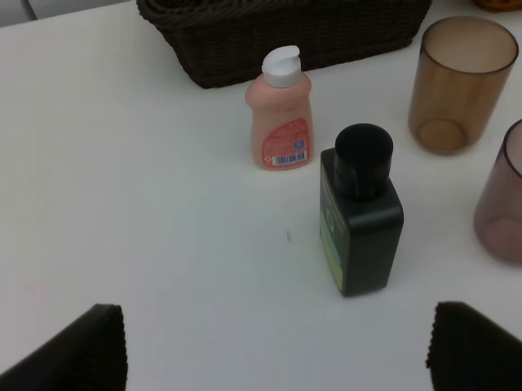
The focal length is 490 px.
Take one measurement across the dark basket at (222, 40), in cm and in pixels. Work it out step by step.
Real size ≈ 25.1 cm
Edges: (170, 43), (409, 43)
Apparent size = 409 − 170 = 239 px
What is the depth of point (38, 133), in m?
0.498
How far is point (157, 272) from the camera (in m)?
0.402
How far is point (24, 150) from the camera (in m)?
0.487
